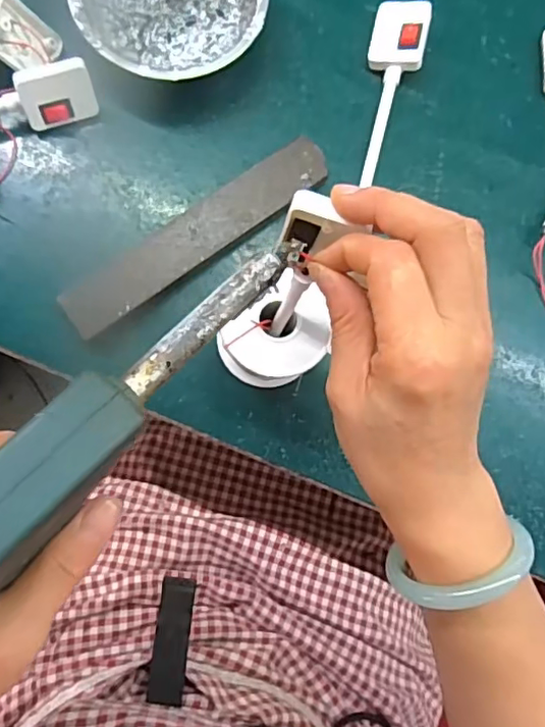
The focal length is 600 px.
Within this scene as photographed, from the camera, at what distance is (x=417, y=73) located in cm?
43.9

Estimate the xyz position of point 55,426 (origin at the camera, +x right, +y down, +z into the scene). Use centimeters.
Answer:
(-6.8, 2.0, 18.4)

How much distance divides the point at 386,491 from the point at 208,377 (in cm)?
17.1

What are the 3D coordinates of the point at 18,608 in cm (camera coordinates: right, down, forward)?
(-8.9, 8.6, 20.6)

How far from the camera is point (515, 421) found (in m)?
0.416

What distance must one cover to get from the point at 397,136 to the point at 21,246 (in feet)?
0.903

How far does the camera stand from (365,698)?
47.5 centimetres

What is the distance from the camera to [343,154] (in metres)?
0.426

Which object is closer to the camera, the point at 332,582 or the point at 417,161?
the point at 417,161

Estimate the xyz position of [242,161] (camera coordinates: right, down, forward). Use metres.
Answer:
(-0.021, -0.141, 0.414)

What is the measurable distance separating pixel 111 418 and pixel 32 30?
330 millimetres

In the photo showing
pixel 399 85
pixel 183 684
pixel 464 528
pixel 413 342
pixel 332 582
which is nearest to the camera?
pixel 413 342

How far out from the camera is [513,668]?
284 mm

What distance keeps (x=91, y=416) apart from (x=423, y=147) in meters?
0.346

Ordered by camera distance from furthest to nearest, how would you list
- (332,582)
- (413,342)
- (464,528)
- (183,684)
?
(332,582), (183,684), (464,528), (413,342)

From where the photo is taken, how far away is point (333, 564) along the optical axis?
497 millimetres

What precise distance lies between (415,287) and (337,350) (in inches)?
1.93

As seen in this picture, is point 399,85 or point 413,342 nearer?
point 413,342

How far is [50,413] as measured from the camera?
185 millimetres

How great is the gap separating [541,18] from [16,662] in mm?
530

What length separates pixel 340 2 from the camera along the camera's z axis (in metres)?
0.440

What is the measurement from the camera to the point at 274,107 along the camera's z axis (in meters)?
0.425
